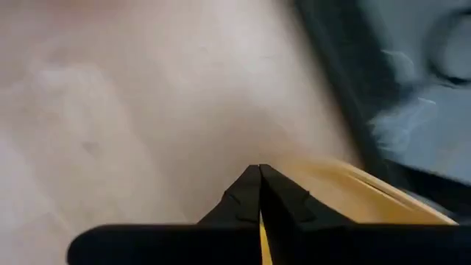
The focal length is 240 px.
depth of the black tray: 18cm
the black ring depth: 18cm
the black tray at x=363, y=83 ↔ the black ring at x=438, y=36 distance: 7cm
